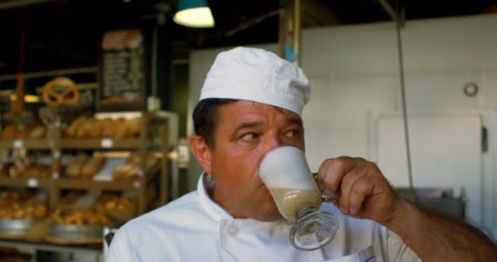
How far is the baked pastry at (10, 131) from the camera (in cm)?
508.2
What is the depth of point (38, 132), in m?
4.88
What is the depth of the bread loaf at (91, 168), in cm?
460.2
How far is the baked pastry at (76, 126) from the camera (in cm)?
464.5
